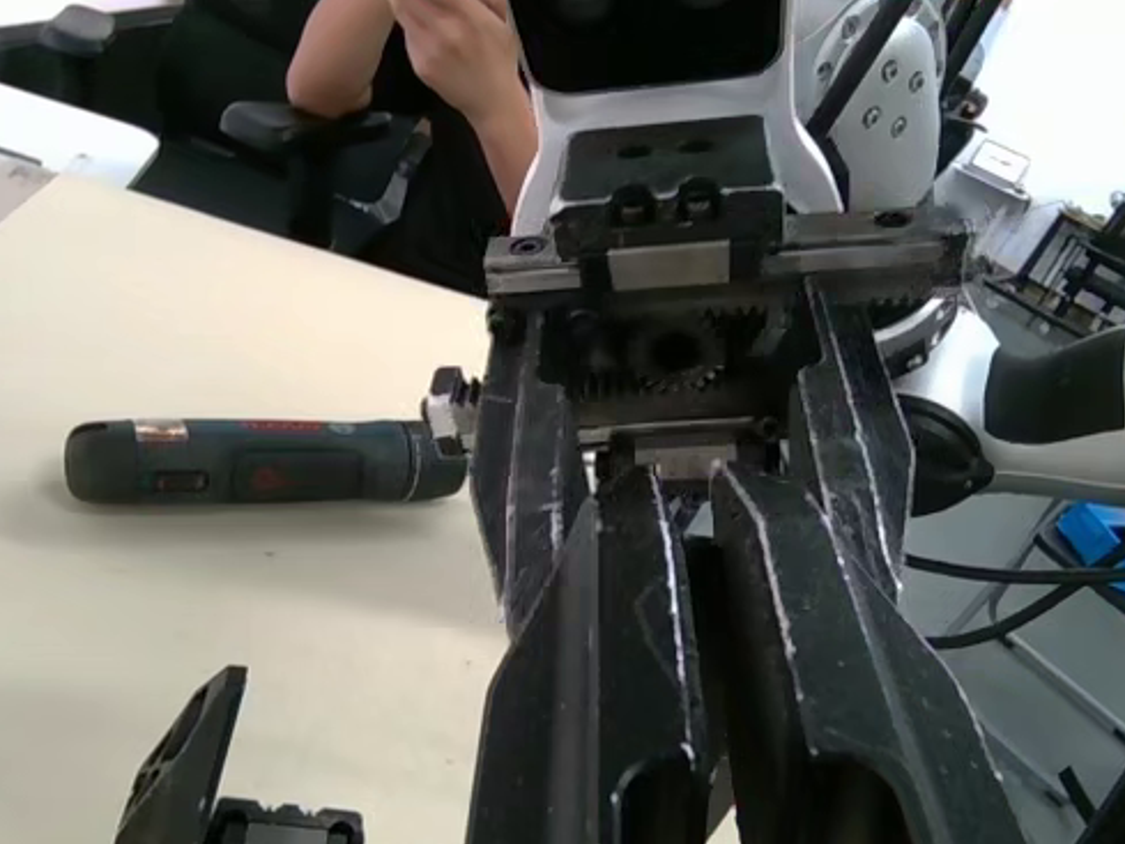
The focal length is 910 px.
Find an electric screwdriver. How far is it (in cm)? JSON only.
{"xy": [123, 461], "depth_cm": 35.1}
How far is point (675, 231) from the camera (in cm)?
13.1
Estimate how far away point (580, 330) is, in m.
0.144
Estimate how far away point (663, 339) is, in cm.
14.7
